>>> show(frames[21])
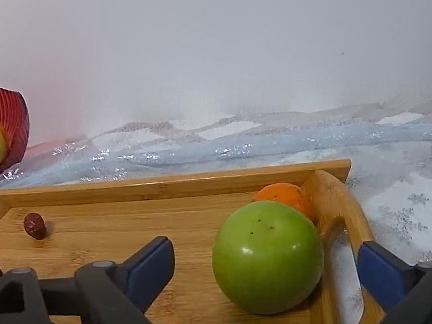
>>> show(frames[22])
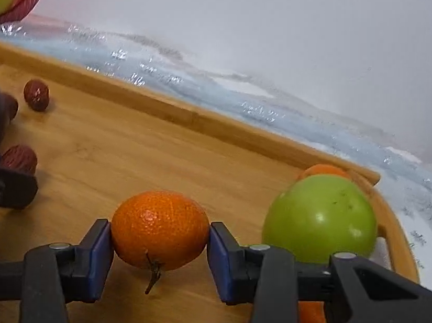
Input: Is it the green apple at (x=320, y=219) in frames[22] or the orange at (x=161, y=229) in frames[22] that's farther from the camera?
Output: the green apple
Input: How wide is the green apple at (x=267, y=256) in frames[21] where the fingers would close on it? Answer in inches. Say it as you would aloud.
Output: two inches
